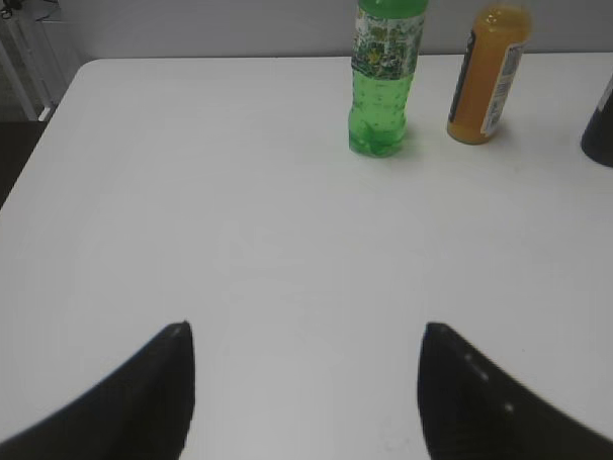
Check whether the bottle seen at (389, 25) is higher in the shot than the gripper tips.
yep

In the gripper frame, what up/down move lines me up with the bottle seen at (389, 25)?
0.086 m up

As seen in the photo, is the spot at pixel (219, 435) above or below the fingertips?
below

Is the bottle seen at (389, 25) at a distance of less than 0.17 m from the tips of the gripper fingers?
nope

